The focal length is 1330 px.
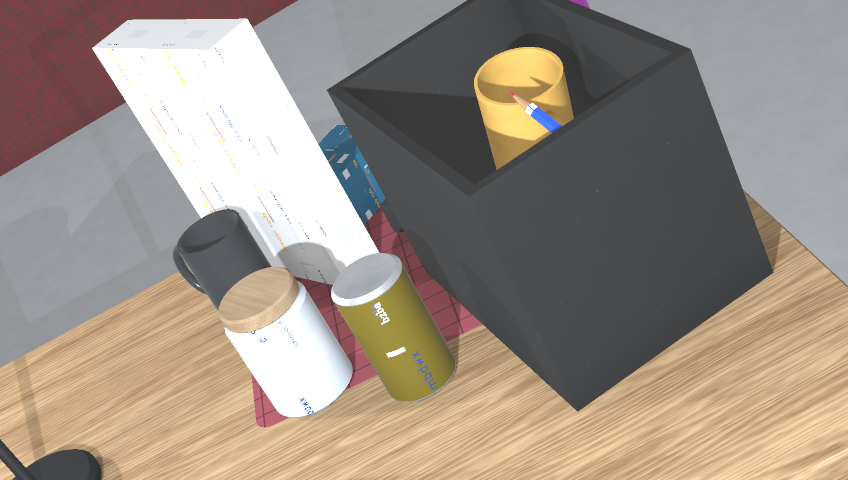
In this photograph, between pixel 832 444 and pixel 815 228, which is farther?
pixel 815 228

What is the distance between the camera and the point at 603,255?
101.3 cm

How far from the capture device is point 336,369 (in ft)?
3.92

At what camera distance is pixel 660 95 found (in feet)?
3.22

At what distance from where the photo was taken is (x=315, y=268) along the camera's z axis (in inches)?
53.79

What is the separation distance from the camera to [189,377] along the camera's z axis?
1.35 meters

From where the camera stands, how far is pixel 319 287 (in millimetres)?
1375

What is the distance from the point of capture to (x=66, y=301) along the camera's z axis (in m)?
3.63

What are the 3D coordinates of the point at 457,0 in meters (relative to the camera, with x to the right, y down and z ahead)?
(0.104, -0.741, 4.123)

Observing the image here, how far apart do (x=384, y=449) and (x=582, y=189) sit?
0.974 feet

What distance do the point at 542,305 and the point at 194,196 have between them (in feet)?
1.83

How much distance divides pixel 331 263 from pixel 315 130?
251.3cm

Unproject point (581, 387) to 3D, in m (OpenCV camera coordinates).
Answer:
(0.124, 0.116, 1.051)

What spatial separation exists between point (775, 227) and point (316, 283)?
1.587ft

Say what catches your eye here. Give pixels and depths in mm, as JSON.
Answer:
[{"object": "jar", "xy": [285, 342], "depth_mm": 1157}, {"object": "can", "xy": [393, 327], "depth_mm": 1108}]

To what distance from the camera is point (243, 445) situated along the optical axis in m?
1.22

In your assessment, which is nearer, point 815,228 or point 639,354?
point 639,354

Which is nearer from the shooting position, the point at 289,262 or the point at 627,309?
the point at 627,309
